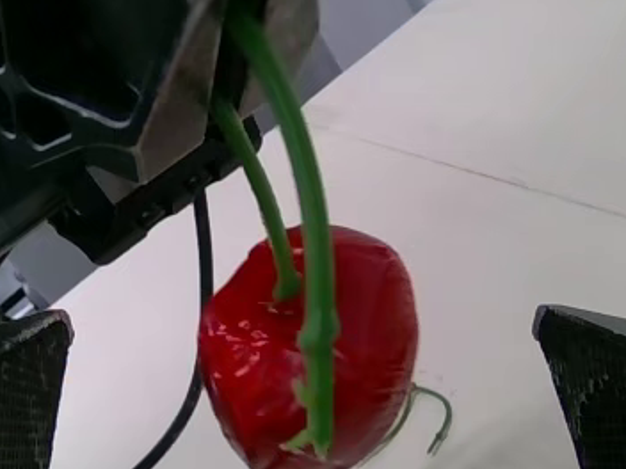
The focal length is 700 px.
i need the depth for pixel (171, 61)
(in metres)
0.066 metres

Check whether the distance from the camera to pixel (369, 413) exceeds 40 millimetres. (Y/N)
Y

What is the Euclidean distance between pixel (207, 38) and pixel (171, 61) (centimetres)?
0.4 centimetres

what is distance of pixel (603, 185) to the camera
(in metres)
0.400 metres

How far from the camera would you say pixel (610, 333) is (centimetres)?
8.5 centimetres

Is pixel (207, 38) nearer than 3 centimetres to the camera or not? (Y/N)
N

